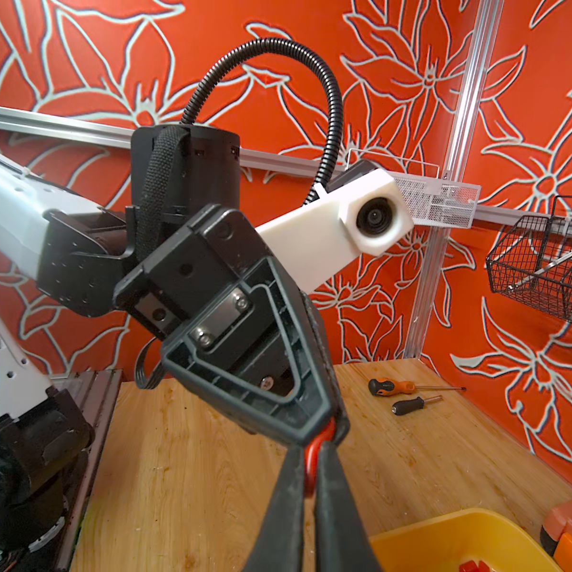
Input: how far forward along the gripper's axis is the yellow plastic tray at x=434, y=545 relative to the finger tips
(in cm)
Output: Looks like 14.3 cm.
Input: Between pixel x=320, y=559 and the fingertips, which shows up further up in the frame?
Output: In the frame, the fingertips appear further up.
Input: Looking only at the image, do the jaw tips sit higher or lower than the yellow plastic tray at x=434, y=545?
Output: In the image, the jaw tips appear higher than the yellow plastic tray at x=434, y=545.
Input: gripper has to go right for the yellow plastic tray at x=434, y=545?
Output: yep
